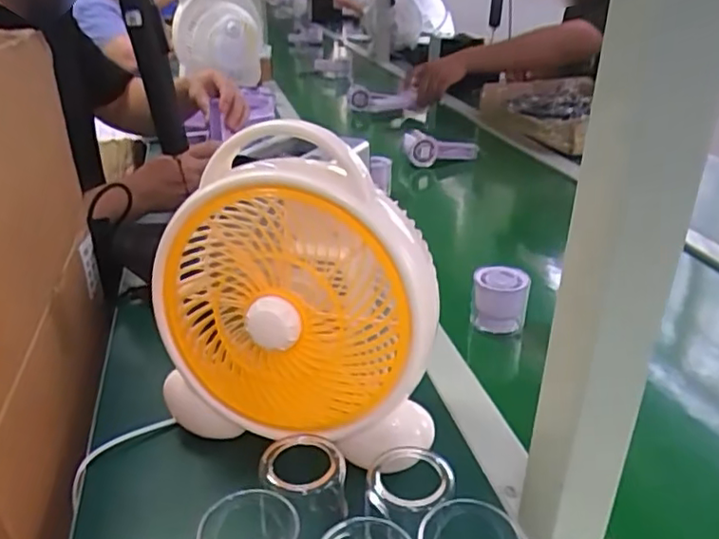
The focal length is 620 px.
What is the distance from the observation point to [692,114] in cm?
27.6

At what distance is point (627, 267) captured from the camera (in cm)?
33.5

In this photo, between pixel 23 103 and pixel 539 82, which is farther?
pixel 539 82

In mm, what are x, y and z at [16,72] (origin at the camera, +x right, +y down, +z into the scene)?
(-318, -183, 573)

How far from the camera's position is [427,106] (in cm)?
154.5

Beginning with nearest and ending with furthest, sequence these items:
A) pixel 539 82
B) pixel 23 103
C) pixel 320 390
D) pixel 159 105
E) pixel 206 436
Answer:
pixel 320 390
pixel 206 436
pixel 23 103
pixel 159 105
pixel 539 82

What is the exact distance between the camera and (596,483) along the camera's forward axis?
0.37 m

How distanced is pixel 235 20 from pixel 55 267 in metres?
1.29

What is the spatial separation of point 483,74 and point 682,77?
1.24 metres

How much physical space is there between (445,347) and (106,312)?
397mm

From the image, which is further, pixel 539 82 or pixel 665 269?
pixel 539 82

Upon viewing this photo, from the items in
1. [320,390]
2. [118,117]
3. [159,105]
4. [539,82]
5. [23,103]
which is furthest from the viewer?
[539,82]

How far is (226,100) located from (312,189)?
2.190ft

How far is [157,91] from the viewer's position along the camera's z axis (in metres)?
0.78

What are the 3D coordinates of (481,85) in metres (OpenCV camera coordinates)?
(0.291, -0.440, 1.480)

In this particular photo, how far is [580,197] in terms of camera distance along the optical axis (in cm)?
32.6

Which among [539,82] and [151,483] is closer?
[151,483]

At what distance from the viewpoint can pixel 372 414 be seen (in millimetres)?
448

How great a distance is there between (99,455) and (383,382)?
0.790ft

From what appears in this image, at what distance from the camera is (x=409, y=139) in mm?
1192

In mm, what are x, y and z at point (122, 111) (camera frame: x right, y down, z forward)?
(-473, -316, 1236)

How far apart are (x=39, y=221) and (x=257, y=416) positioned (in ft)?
1.05

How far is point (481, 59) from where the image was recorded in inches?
56.09
